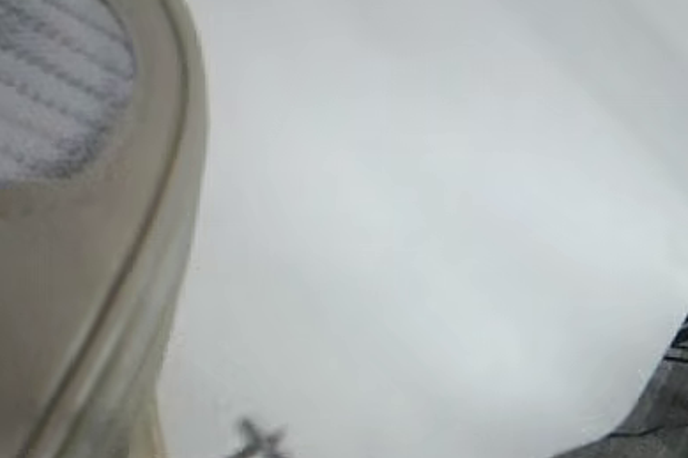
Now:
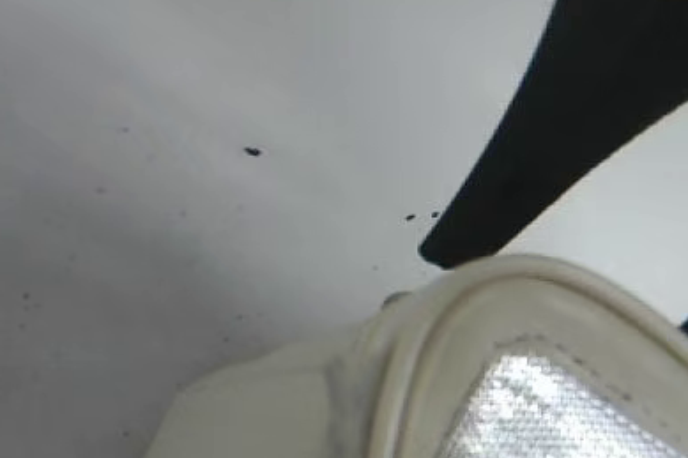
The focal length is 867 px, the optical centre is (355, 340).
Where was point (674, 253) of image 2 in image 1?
[355, 141]
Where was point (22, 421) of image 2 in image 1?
out of view
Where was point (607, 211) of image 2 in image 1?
[295, 85]
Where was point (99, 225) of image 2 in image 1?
out of view
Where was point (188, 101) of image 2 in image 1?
out of view
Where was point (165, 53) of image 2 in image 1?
out of view
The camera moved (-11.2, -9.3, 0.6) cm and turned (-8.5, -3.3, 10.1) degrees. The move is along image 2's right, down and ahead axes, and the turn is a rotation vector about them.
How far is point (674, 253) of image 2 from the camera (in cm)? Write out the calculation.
Same point in image 1: (355, 141)
Lens distortion: small
Corrected for the turn = (355, 141) rotated by (8.5, 3.3, -10.1) degrees = (358, -1)
Shift in x = 358 − 674 = -316 px
Pixels from centre = 358 − 355 = 3 px
Depth = (focal length × move right − pixels from centre × move ahead) / shift = (867 × (-11.2) − 3 × 0.6) / (-316) = (-9710.4 − 1.8) / (-316) = -9712.2 / (-316) = 30.7 cm
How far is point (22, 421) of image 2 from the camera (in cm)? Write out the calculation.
Same point in image 1: out of view, so can't triangulate
Estimated depth ≈ 23.2 cm
